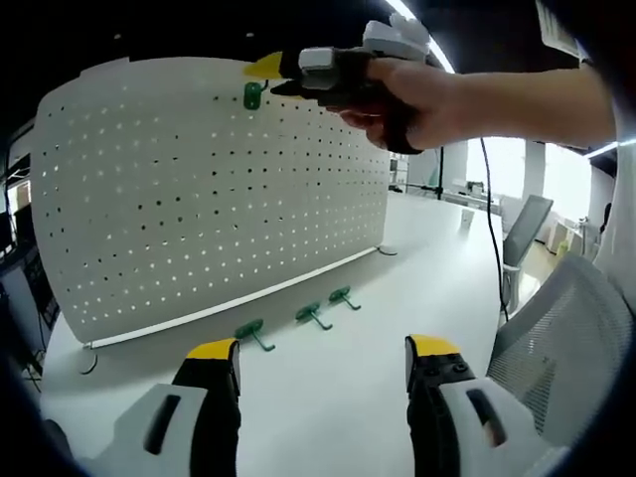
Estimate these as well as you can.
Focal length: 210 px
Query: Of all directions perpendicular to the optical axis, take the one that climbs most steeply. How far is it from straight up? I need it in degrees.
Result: 20
